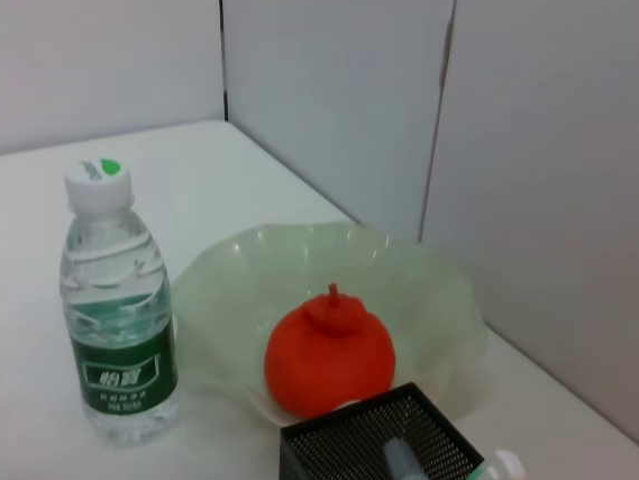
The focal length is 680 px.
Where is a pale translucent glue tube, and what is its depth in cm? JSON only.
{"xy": [499, 474], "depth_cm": 26.8}
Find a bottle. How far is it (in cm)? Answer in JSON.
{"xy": [113, 277], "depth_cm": 36.6}
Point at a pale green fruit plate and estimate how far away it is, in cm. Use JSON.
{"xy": [262, 272], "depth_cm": 53.6}
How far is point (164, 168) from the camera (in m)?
0.757
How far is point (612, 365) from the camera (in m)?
0.443
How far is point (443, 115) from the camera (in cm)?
51.9
